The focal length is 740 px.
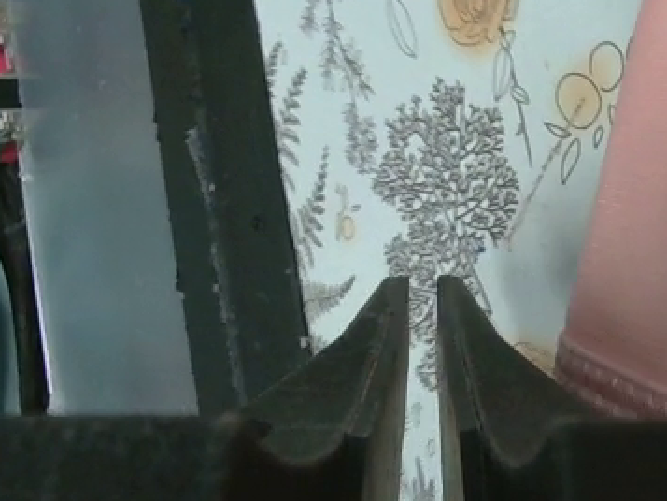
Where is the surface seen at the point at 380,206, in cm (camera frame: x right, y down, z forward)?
(1.4, -1.3, 22.0)

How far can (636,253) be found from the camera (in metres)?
0.109

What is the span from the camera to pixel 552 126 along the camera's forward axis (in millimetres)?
156

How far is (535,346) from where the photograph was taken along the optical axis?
0.561 feet

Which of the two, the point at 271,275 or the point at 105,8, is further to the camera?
the point at 105,8

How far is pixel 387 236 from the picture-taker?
0.715 ft

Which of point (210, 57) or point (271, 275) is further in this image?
point (210, 57)

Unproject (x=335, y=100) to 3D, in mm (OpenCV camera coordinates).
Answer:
(1, -48, 234)

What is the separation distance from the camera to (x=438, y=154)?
192mm

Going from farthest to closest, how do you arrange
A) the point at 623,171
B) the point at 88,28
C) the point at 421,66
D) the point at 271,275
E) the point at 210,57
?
the point at 88,28 > the point at 210,57 > the point at 271,275 > the point at 421,66 > the point at 623,171

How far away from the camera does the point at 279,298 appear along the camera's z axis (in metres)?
0.288

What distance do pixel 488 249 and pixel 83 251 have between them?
0.443 meters

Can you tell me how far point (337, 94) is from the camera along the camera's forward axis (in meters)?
0.232

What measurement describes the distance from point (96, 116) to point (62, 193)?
0.138 meters

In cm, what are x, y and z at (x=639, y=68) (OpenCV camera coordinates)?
(4.8, -2.9, 10.9)

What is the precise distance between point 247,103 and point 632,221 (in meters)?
0.203

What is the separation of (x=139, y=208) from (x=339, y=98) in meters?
0.229

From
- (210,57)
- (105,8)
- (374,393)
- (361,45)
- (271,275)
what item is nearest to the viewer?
(374,393)

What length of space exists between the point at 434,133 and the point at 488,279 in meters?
0.042

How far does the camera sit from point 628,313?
0.110 meters

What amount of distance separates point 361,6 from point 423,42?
0.032 m

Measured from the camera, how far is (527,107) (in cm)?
16.2

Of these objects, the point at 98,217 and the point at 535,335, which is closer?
the point at 535,335
